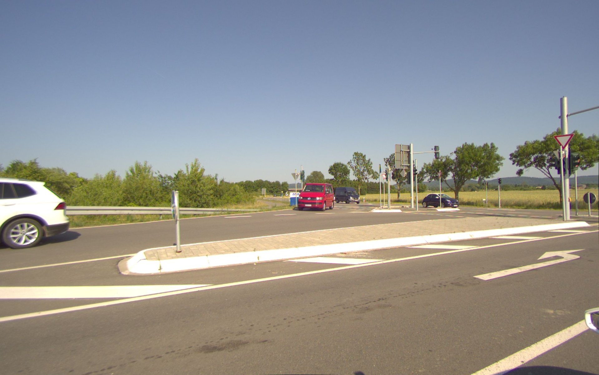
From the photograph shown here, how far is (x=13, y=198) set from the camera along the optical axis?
7.16 metres

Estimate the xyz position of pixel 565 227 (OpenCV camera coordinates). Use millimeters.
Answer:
(9712, 1323, 11298)

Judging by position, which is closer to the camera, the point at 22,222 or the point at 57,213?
the point at 22,222

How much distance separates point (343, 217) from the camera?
15.1 metres

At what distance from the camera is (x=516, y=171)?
1608 inches

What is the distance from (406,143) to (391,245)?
977 inches

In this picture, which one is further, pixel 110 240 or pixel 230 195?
pixel 230 195

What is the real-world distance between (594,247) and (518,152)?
37487 millimetres

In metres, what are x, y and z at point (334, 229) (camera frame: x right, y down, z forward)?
(1.02, 1.18, 9.52)

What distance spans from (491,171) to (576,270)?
4588 centimetres

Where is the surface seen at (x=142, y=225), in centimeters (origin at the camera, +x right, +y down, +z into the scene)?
(-575, 123, 1108)

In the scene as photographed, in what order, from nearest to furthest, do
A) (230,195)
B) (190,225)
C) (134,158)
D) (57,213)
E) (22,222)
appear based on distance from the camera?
(22,222), (57,213), (190,225), (134,158), (230,195)

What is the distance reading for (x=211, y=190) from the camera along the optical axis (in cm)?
4035

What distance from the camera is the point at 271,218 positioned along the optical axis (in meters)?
13.8

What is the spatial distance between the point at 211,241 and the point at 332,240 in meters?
2.91

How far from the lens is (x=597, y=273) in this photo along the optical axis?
544 centimetres

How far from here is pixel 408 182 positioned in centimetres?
3018

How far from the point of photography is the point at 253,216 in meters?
14.9

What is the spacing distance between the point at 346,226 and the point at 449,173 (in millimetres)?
48235

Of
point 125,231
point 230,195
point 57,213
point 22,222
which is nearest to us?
point 22,222

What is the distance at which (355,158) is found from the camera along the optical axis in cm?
7712

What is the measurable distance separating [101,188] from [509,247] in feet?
88.1

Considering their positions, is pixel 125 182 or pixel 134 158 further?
pixel 134 158
